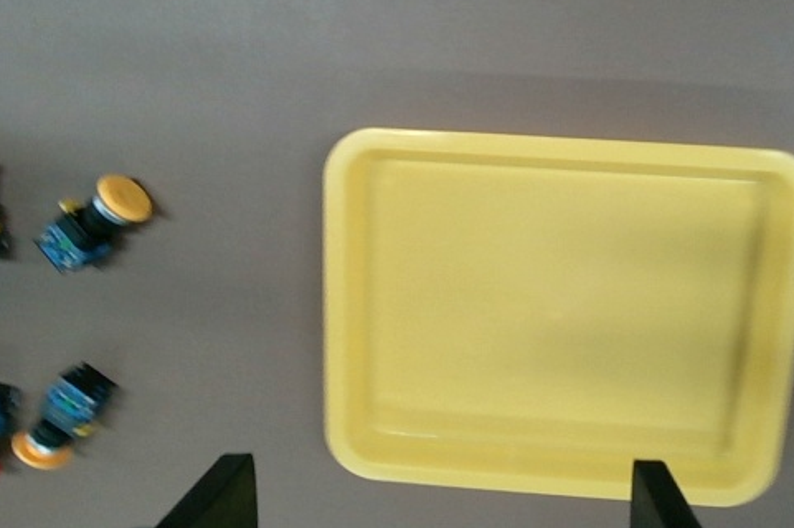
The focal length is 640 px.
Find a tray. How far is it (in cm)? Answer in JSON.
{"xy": [557, 311], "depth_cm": 47.8}
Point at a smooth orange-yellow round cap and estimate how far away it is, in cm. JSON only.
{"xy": [127, 200], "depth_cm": 46.1}
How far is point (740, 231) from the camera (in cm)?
45.7
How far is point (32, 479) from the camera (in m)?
0.541
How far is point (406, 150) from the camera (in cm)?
43.7
